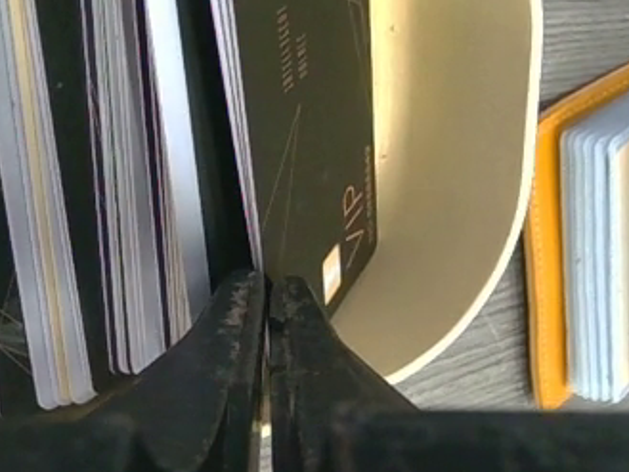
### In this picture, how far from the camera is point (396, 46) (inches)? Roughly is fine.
7 in, roughly.

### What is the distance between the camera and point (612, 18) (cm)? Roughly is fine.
It's roughly 23 cm from the lens.

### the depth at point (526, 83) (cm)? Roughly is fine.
Depth: 17 cm.

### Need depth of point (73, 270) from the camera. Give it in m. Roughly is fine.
That's 0.14 m.

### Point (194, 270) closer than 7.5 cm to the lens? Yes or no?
no

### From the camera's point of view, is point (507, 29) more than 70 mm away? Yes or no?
yes

